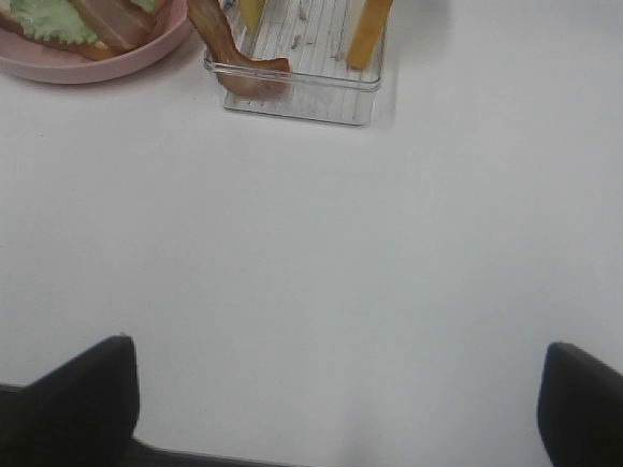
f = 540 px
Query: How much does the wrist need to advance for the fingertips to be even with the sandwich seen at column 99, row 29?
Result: about 36.1 cm
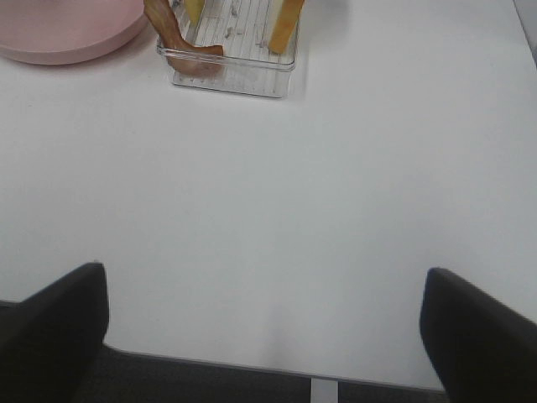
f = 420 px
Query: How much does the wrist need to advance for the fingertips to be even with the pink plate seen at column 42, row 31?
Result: about 38.0 cm
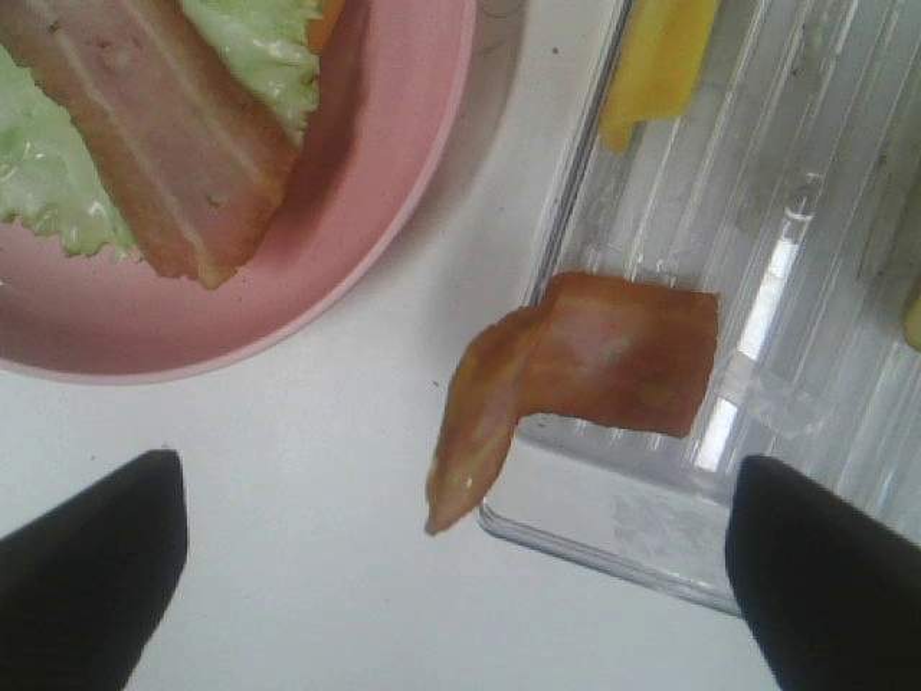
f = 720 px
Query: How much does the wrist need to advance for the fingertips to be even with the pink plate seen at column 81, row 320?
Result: about 10.0 cm
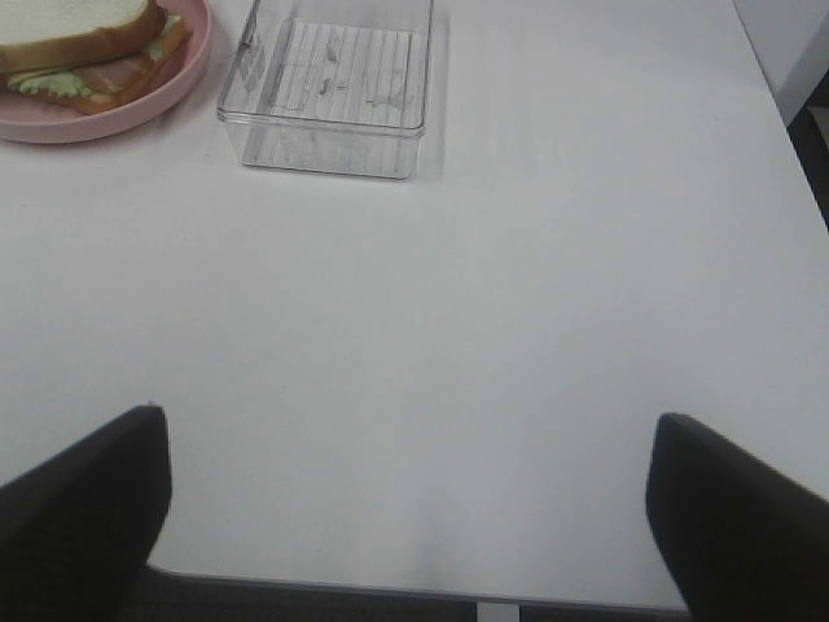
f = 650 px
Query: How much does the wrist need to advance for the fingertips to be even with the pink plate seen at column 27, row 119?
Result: about 36.1 cm
